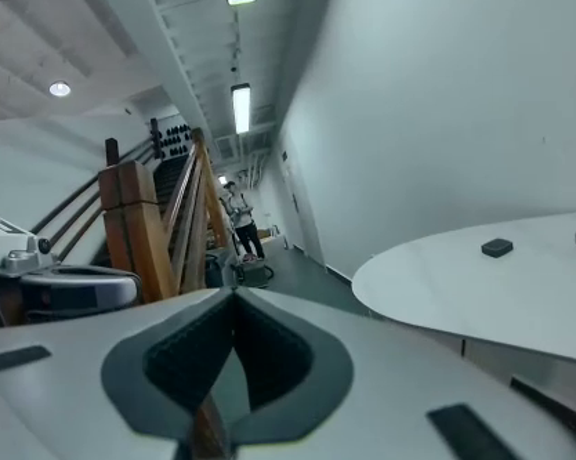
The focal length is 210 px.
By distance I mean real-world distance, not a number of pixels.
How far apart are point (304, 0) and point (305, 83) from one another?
0.766 metres

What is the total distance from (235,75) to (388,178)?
195.9cm

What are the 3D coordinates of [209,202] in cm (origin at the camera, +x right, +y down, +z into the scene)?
(-102.6, -34.5, 256.9)

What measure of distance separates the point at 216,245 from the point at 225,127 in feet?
6.749

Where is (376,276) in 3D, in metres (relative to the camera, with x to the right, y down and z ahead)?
(0.264, 0.143, 0.635)

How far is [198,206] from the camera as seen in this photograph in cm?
173.9

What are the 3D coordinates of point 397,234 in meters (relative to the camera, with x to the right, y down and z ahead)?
(0.713, 0.044, 1.361)

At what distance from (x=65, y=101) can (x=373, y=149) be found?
21.778 feet

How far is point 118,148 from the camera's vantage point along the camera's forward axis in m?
2.317

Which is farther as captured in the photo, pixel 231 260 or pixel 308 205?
pixel 308 205

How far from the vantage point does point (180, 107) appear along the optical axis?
1883mm

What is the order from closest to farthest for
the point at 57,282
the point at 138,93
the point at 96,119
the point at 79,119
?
1. the point at 57,282
2. the point at 79,119
3. the point at 96,119
4. the point at 138,93

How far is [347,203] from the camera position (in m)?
1.907

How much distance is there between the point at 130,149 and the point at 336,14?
12.424 feet

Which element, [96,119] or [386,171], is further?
[96,119]

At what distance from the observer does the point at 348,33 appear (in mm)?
929

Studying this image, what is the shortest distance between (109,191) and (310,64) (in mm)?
1859

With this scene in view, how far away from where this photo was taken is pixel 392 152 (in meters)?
1.126

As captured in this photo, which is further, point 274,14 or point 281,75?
point 281,75

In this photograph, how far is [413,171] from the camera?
1034 mm

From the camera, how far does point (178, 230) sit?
47.28 inches

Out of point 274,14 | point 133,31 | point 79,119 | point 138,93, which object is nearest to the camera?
point 133,31

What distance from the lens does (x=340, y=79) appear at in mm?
1249
